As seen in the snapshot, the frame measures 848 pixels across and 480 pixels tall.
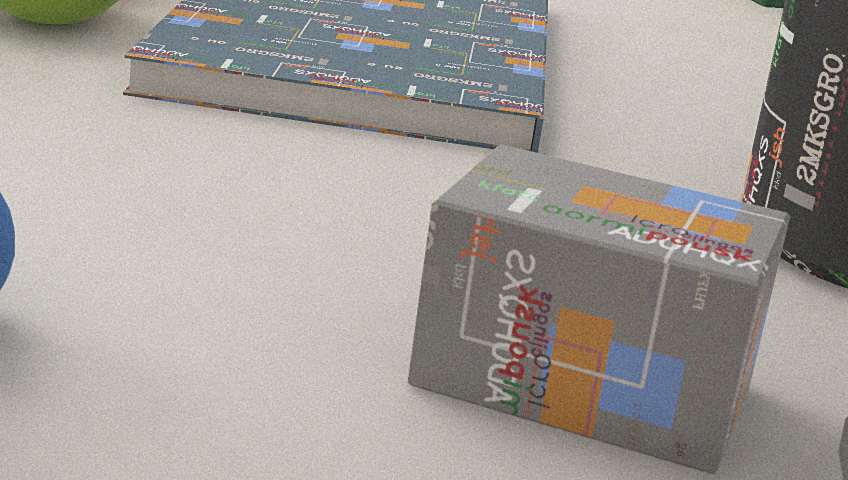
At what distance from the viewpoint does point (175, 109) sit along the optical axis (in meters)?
0.475

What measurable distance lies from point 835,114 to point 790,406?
0.093m

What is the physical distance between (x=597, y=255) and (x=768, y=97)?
0.476ft

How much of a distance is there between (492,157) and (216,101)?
0.559 ft

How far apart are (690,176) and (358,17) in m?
0.151

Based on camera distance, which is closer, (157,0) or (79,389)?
(79,389)

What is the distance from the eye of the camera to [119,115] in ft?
1.518

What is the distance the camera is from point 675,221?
0.312 meters

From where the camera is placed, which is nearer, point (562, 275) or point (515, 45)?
point (562, 275)

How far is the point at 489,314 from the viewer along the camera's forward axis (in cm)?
31.0

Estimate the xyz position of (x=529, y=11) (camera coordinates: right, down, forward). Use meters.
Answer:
(0.043, -0.093, 0.599)

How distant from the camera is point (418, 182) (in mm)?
441

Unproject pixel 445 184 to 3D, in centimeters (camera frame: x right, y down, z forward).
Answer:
(0.6, -1.7, 44.2)

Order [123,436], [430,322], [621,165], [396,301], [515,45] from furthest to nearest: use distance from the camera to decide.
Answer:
[515,45], [621,165], [396,301], [430,322], [123,436]

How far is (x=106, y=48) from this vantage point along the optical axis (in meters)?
0.526

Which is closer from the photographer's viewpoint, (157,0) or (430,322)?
(430,322)

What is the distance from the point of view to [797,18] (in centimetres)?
40.2

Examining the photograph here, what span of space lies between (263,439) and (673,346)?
8.5cm

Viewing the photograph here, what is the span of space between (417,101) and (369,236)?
0.090 metres

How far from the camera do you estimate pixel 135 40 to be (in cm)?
54.0

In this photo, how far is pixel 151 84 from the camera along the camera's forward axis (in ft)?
1.579

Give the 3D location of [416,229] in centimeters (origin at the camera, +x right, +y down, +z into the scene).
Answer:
(-0.2, -0.3, 40.7)

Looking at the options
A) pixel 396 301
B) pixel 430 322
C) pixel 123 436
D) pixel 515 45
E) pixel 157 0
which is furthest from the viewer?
pixel 157 0
